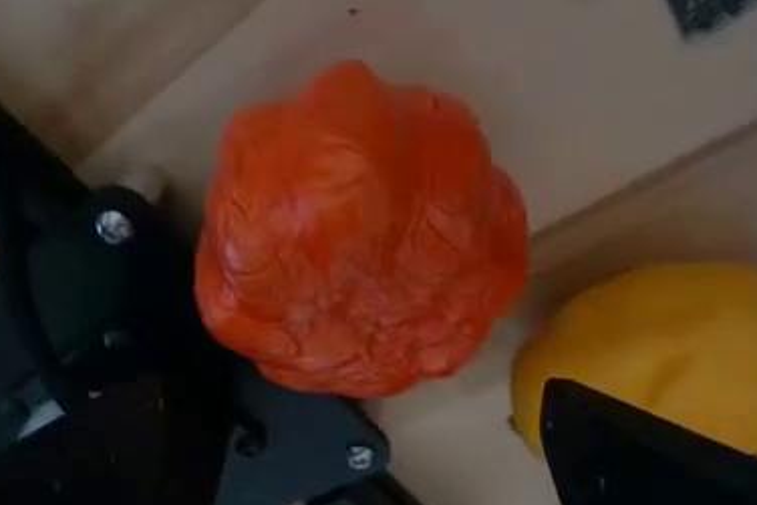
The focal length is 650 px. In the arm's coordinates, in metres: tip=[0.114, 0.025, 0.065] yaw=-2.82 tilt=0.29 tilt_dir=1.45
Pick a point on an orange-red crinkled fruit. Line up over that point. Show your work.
Orange-red crinkled fruit: pixel (357, 230)
Spot straight below the gripper: (370, 310)
Gap right in the picture ~ -0.004 m
Gap up in the picture ~ 0.019 m
Picture right, in the arm's axes = (cos(yaw), sin(yaw)) = (cos(-2.82), sin(-2.82)) = (-0.949, -0.316)
Picture up, in the arm's axes = (-sin(yaw), cos(yaw)) = (0.316, -0.949)
Move = gap right * picture right + gap up * picture up = -0.004 * (-0.949, -0.316) + 0.019 * (0.316, -0.949) = (0.010, -0.017) m
New position = tip + move = (0.114, 0.025) + (0.010, -0.017) = (0.124, 0.008) m
Distance to move = sqrt(0.010**2 + (-0.017)**2) = 0.01972 m
Lined up before the move (within 0.02 m)? 0.01972 < 0.02, so yes
